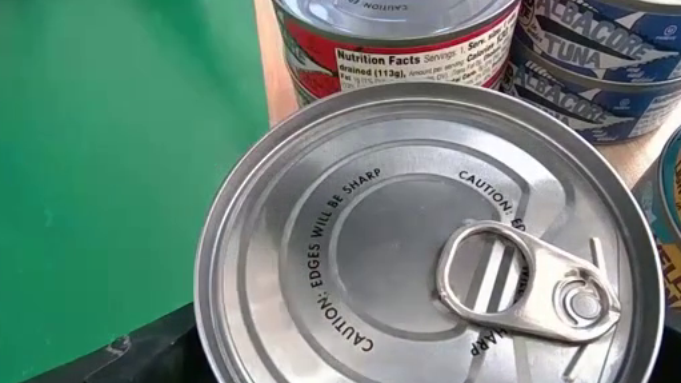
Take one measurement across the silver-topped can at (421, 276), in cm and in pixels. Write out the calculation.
True span: about 9.2 cm
Opposite edges: (196, 276), (661, 276)
Span in pixels = 661 - 196 = 465 px
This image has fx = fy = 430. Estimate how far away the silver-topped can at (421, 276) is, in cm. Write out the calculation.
Depth = focal length * true span / span in pixels = 430 * 9.2 / 465 = 8.5 cm
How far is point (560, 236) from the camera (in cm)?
9.1
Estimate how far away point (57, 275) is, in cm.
31.5
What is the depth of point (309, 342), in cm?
8.6
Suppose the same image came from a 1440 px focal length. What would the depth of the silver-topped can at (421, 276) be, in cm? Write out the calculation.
Depth = focal length * true span / span in pixels = 1440 * 9.2 / 465 = 28.5 cm
